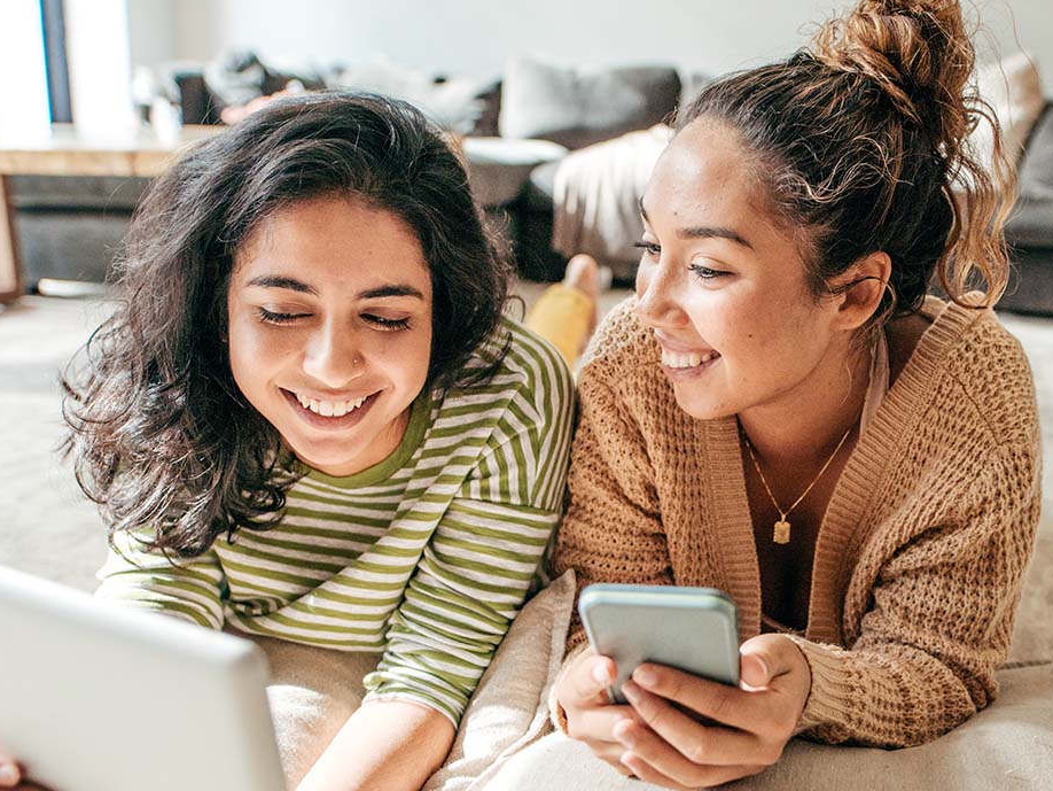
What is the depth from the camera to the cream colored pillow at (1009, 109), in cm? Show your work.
Edges: (1021, 51), (1015, 163)
Actual size parallel to the image plane ≈ 34.8 cm
Apparent size = √((1021 - 1015)² + (163 - 51)²) = 112 px
Focal length ≈ 1170 px
Distance from the camera = focal length × actual size / apparent size = 1170 × 34.8 / 112 = 363.5 cm
